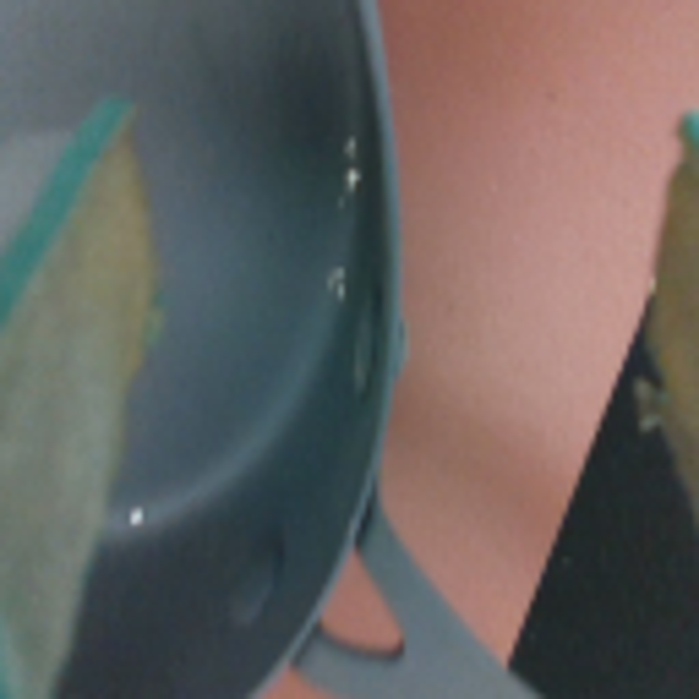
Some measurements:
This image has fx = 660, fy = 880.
- d(pixel (445, 128), pixel (450, 226)) (centimeters): 1.1
- d(pixel (401, 24), pixel (275, 548)) (centimeters): 5.6
- d(pixel (505, 608), pixel (603, 374)) (centimeters): 3.8
- farther from viewpoint pixel (445, 128) vs pixel (505, 608): pixel (505, 608)
- pixel (488, 352) z-depth (centimeters): 10.6
- pixel (603, 374) z-depth (centimeters): 10.7
- pixel (401, 24) camera depth (centimeters): 9.0
- depth at pixel (275, 548) (centimeters): 9.3
